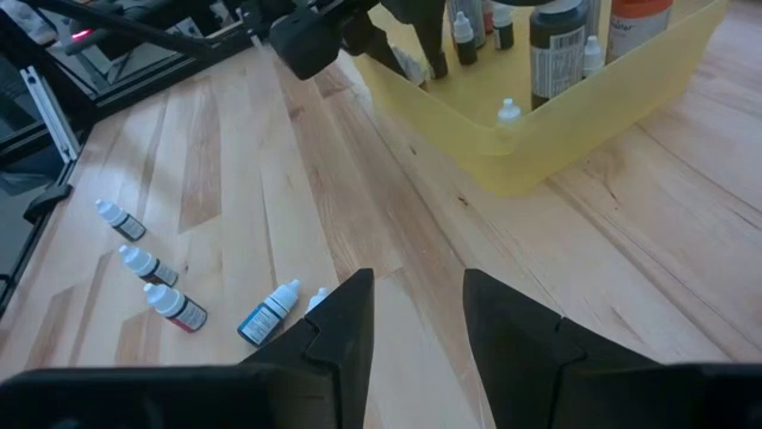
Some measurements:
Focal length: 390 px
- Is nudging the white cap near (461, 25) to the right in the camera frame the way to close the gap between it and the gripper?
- no
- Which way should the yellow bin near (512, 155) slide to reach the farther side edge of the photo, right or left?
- left
